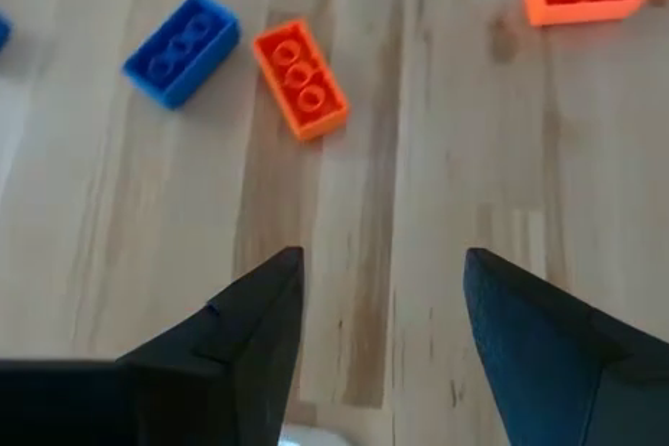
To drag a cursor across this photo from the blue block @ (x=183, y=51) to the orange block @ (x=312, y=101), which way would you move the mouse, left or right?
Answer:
right
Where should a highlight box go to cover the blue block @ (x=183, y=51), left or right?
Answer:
left
